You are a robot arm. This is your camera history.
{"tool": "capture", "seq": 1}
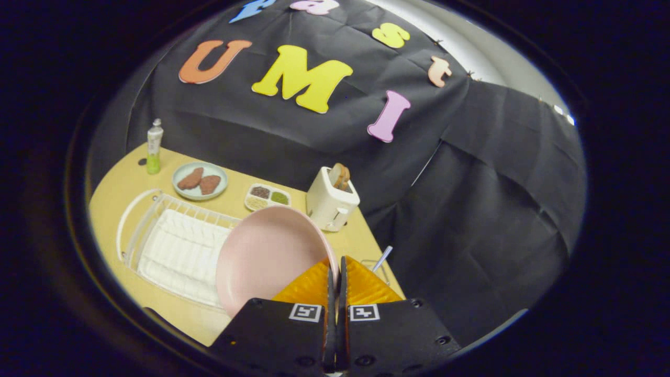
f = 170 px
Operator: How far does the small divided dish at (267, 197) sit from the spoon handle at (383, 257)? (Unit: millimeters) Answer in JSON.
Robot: {"value_mm": 442}
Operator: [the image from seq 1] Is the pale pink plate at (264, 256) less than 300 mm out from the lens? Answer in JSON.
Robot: {"value": true}
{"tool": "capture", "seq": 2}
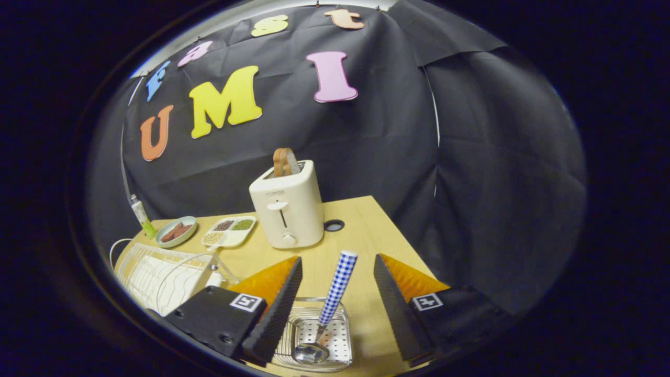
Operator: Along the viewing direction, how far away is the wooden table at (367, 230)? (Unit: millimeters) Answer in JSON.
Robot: {"value_mm": 405}
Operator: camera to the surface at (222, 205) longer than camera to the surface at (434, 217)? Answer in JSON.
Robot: {"value": false}
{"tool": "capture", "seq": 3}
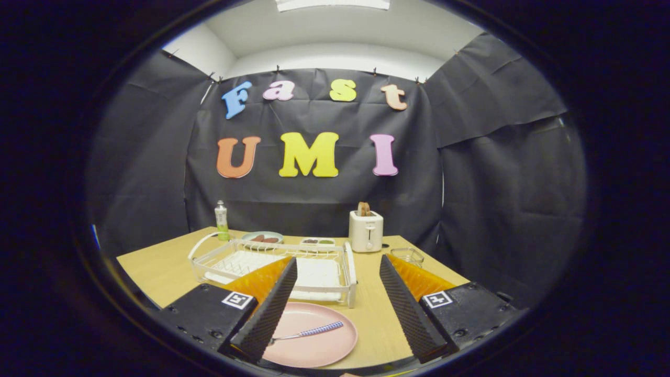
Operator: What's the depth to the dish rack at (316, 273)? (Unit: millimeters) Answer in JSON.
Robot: {"value_mm": 424}
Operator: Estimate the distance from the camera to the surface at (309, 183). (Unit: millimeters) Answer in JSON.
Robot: {"value_mm": 946}
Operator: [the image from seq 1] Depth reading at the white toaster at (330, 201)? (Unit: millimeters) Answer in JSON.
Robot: {"value_mm": 520}
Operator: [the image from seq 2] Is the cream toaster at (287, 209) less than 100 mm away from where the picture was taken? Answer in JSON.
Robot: {"value": false}
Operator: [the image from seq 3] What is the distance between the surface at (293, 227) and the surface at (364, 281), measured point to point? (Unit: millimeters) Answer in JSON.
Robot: {"value_mm": 622}
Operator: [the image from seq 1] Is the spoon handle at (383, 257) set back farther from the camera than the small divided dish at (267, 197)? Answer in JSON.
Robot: {"value": false}
